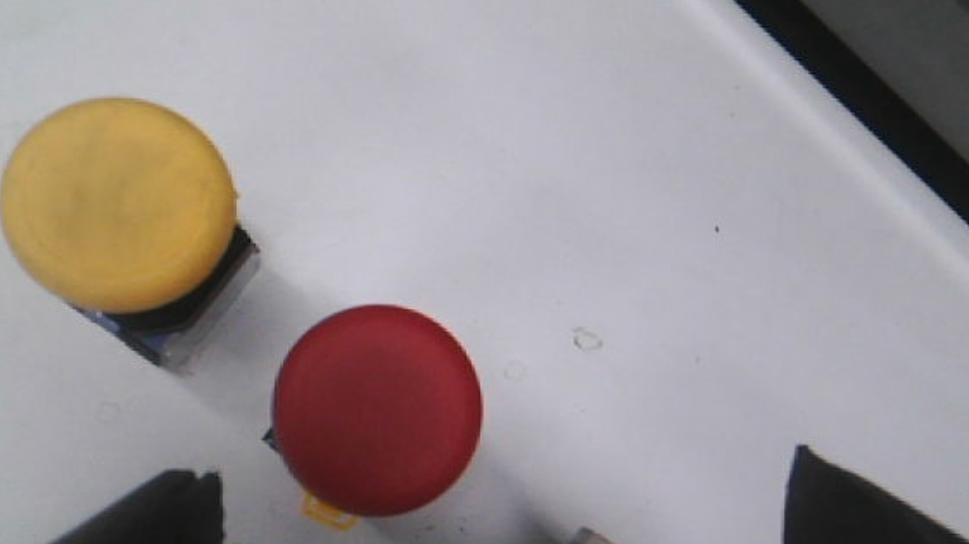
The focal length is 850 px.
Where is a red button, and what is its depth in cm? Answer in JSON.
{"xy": [375, 389], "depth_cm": 15.5}
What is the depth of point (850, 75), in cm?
27.5
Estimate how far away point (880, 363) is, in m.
0.268
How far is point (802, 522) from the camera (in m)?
0.104
